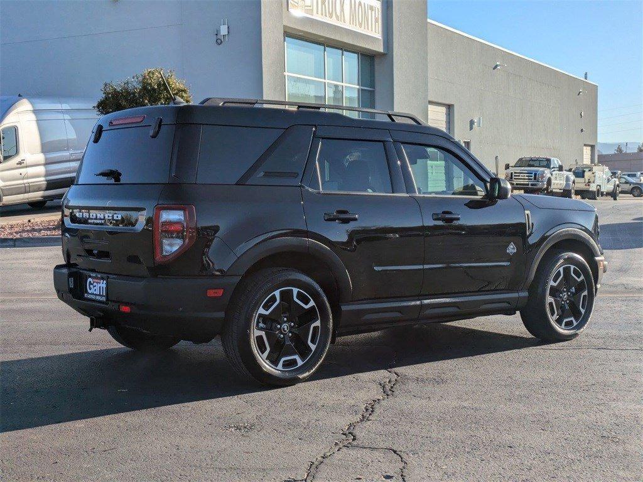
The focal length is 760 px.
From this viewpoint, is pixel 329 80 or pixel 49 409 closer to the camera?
pixel 49 409

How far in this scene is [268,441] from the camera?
4.24 m

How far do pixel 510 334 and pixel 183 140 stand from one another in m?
3.86

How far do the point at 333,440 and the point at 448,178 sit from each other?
2.92m

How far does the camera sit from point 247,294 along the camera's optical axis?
520 centimetres

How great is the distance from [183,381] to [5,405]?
1214 mm

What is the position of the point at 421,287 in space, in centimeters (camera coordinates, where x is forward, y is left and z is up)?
(602, -80, -37)

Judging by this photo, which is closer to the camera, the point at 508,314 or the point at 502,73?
the point at 508,314

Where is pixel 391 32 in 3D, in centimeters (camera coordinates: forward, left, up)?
(2722, -252, 751)

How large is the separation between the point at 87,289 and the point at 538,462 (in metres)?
3.33

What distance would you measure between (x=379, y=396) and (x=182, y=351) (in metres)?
2.18

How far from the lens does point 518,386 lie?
17.7ft

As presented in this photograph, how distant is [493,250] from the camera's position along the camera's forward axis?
6.43m

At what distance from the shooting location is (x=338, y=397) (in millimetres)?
5148

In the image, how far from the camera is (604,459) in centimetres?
395

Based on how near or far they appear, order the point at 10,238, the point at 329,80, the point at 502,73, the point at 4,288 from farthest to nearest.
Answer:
the point at 502,73 → the point at 329,80 → the point at 10,238 → the point at 4,288

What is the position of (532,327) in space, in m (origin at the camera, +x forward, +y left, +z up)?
(6.85, -1.91, -0.79)

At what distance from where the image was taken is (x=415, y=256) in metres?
5.96

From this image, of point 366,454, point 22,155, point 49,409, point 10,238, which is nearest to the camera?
point 366,454

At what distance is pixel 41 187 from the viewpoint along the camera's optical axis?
67.4 ft

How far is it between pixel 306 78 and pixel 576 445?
69.1 feet

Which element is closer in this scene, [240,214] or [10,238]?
[240,214]

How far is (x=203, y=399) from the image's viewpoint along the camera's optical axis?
5105 mm
